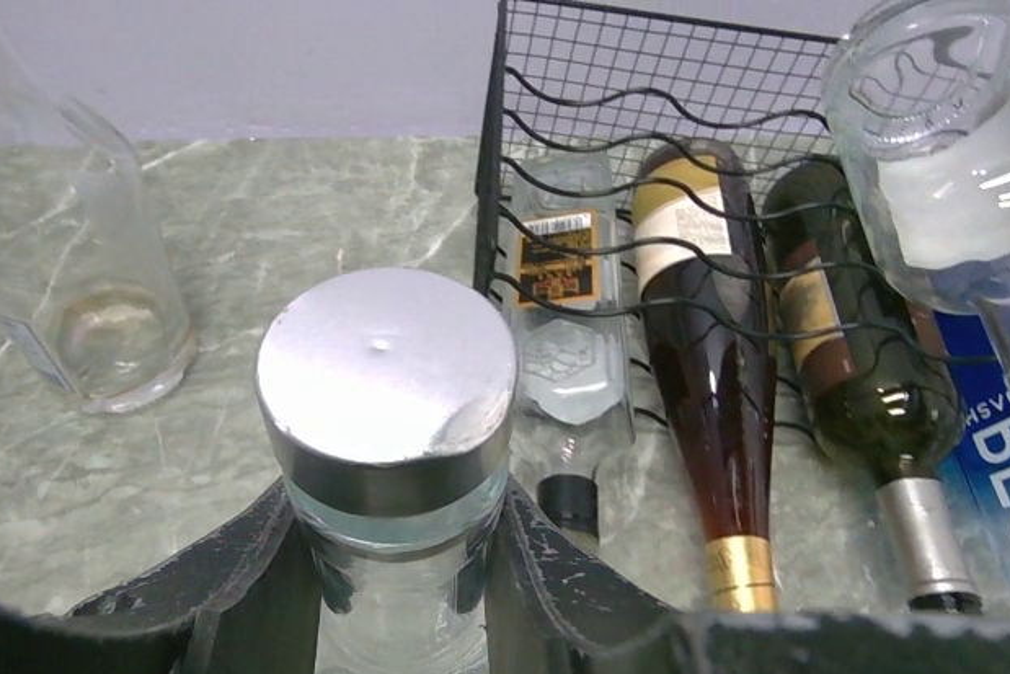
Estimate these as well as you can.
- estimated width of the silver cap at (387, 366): 31 millimetres
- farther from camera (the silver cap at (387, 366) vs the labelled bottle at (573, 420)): The labelled bottle
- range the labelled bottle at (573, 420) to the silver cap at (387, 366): 316 millimetres
